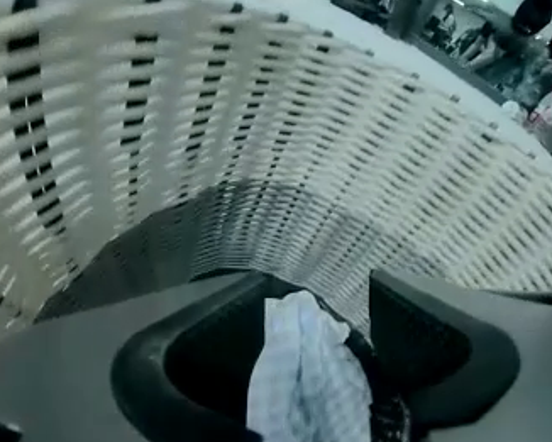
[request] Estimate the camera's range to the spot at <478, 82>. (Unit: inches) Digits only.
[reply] 29.9
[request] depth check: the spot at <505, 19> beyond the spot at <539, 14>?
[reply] Yep.
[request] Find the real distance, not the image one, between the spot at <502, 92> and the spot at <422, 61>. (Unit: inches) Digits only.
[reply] 16.2
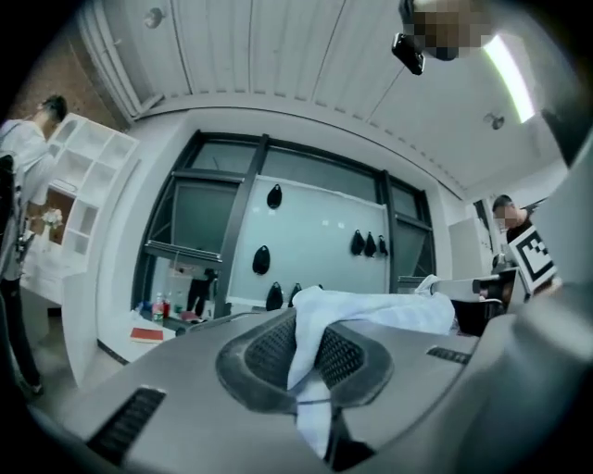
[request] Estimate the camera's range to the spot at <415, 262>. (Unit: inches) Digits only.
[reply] 62.9
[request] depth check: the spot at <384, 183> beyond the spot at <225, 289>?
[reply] Yep.
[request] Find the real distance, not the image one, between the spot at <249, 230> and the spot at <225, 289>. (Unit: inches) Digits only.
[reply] 21.9
